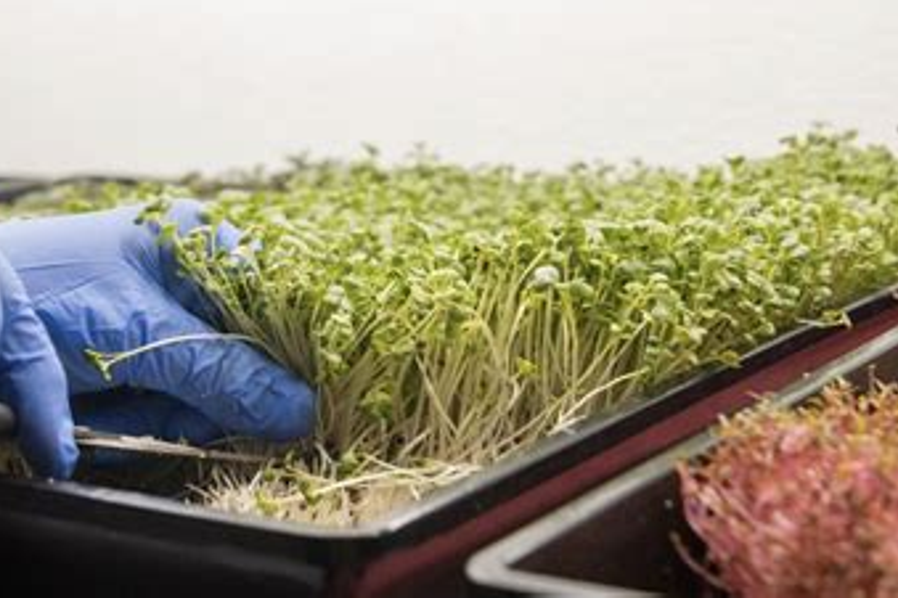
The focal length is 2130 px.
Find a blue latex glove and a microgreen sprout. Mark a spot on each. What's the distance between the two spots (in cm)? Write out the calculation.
Blue latex glove: at (139, 310), depth ≈ 80.6 cm
Microgreen sprout: at (154, 345), depth ≈ 78.8 cm
Gap in the image plane ≈ 1.4 cm
Depth gap = 80.6 - 78.8 = 1.8 cm
Distance = √(gap in the image plane² + depth gap²) = √(1.4² + 1.8²) = 2.3 cm
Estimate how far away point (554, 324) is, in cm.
81.4
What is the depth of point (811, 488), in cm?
61.5
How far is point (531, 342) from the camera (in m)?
0.814
